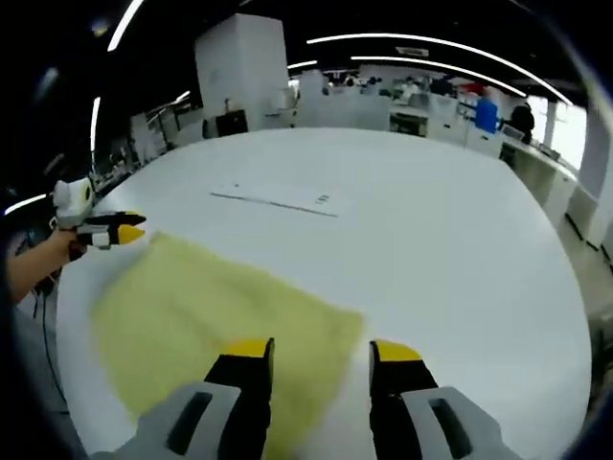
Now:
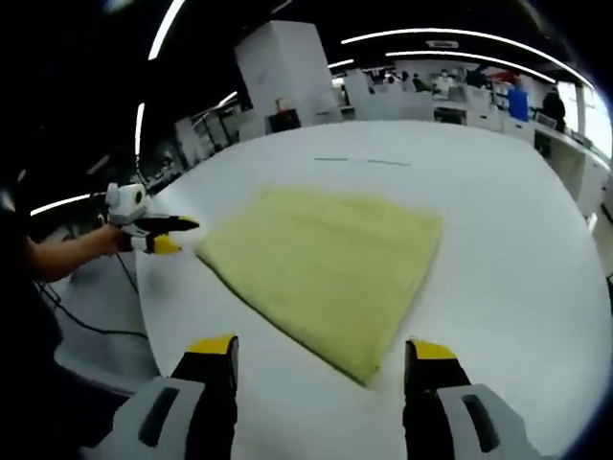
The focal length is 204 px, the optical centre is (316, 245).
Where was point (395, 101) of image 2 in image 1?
[349, 105]
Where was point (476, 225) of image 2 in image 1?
hidden
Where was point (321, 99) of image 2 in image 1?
[273, 100]
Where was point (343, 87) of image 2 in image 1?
[297, 89]
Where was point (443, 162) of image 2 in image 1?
[394, 209]
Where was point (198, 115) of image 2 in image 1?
[155, 110]
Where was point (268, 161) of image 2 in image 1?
[175, 187]
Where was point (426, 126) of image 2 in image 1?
[379, 139]
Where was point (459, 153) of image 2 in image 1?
[421, 188]
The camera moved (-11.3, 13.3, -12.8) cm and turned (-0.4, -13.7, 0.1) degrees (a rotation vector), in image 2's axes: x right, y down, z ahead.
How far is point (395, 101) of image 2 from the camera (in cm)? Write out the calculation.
In image 1: (349, 105)
Lens distortion: too large to triangulate
Depth by eye ≈ 82.3 cm
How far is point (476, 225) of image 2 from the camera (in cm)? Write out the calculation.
In image 1: hidden, so can't triangulate
Depth by eye ≈ 21.1 cm
